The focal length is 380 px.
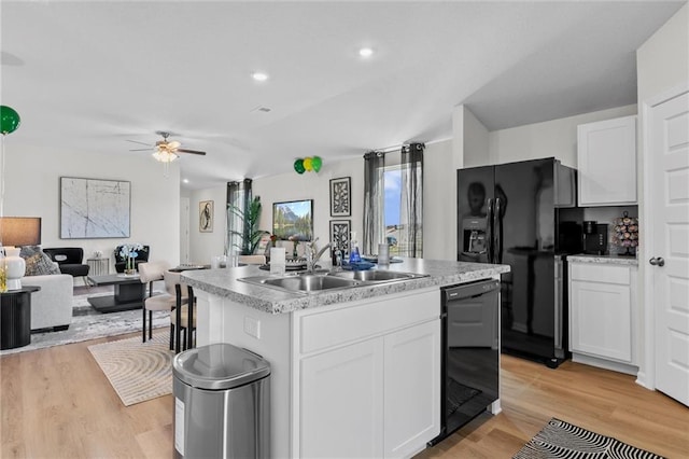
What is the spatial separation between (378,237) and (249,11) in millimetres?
4085

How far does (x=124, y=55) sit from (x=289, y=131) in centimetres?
277

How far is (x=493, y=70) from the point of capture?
353 cm

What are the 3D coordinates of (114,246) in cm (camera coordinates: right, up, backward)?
(-453, -33, -748)

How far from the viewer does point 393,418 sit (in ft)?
5.89

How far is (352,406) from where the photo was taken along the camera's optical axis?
5.29 feet

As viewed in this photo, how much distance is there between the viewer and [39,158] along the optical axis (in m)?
6.80

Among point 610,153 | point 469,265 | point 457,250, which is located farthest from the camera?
point 457,250

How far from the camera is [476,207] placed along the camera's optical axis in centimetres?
385

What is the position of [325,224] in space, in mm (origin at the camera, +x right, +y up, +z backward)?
(-373, 96, -7508)

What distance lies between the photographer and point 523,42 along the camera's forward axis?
10.1 feet

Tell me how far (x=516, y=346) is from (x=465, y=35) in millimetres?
2779

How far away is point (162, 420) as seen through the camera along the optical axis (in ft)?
7.66

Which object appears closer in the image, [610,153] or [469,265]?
[469,265]

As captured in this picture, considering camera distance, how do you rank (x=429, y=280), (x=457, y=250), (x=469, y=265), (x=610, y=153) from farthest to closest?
(x=457, y=250) → (x=610, y=153) → (x=469, y=265) → (x=429, y=280)

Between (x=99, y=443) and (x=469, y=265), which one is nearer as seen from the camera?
(x=99, y=443)

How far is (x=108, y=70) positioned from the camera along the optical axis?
364cm

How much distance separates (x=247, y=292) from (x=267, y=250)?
7053mm

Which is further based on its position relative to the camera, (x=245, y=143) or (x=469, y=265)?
(x=245, y=143)

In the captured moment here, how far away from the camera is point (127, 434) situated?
7.14 feet

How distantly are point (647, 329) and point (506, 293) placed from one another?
1.07 m

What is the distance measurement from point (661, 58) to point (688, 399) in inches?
93.1

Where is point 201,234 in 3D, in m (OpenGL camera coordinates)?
(-4.33, -0.15, -11.52)
